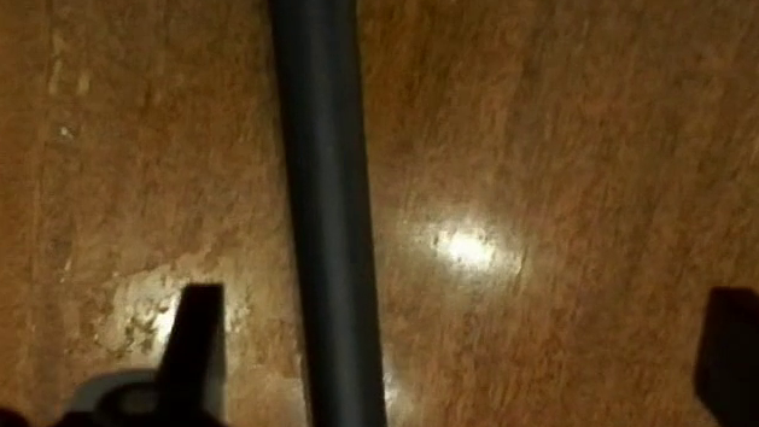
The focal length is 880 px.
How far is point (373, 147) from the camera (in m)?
0.28
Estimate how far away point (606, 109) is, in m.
0.29
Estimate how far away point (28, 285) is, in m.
0.29
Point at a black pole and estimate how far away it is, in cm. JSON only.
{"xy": [326, 75], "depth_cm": 24.8}
